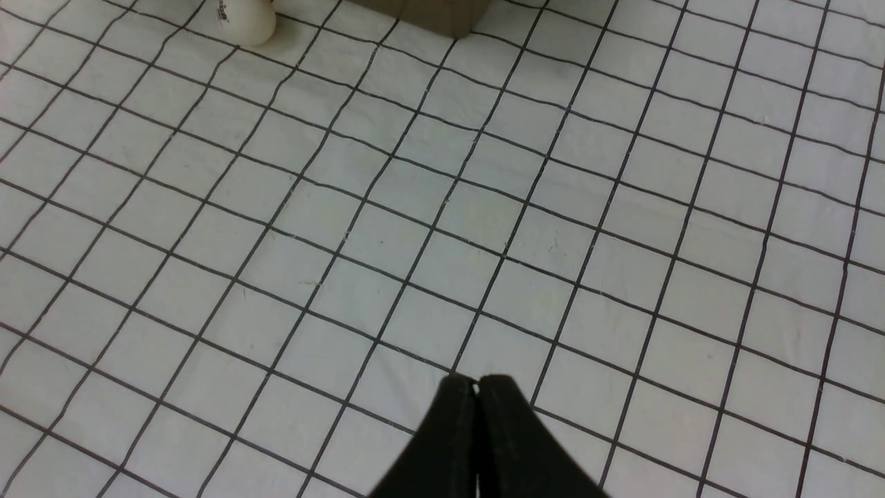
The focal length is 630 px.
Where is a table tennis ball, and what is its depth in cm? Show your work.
Location: (250, 21)
Edge pixels: (219, 23), (275, 23)
Apparent size = 275 - 219 = 56 px
Physical size ≈ 3.8 cm
Distance = focal length × physical size / apparent size = 630 × 3.8 / 56 = 42.8 cm
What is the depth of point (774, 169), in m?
0.411
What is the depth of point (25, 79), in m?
0.451
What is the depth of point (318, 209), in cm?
40.4
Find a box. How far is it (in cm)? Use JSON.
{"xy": [453, 21], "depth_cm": 43.9}
